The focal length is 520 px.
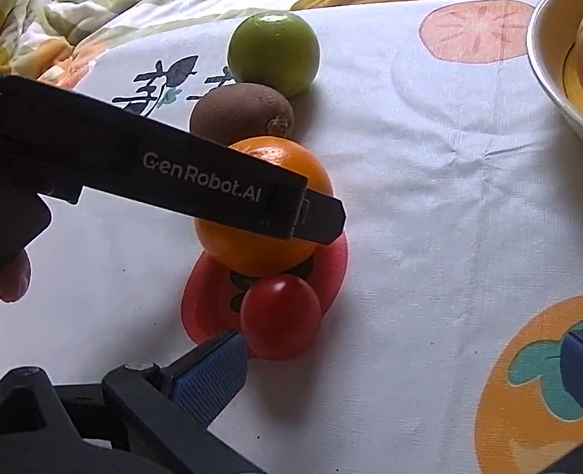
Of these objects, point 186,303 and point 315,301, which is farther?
point 186,303

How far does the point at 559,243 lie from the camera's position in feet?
0.639

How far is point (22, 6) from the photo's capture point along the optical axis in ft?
3.134

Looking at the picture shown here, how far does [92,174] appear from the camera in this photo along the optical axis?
0.370 ft

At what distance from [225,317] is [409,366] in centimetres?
8.5

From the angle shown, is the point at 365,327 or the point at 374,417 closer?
the point at 374,417

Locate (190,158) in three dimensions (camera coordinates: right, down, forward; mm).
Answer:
(-24, -18, 123)

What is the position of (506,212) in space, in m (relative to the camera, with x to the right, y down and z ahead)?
(0.093, -0.010, 0.213)

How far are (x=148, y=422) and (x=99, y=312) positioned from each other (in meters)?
0.196

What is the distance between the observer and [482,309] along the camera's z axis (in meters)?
0.191

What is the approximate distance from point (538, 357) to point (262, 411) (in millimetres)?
107

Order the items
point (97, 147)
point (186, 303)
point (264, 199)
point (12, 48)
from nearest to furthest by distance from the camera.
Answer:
point (97, 147) → point (264, 199) → point (186, 303) → point (12, 48)

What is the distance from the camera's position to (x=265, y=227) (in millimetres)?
140

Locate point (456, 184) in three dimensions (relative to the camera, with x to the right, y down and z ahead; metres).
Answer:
(0.075, -0.024, 0.231)

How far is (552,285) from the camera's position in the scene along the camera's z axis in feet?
0.608

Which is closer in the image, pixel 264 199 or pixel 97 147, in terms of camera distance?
pixel 97 147

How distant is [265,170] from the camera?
0.135m

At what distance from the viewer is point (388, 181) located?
0.806ft

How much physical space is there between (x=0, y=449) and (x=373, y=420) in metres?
0.142

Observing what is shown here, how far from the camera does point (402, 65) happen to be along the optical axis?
0.980 ft

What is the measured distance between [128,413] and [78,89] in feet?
1.342

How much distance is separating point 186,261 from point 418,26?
212 mm

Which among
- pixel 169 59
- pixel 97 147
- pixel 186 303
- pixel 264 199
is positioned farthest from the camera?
pixel 169 59
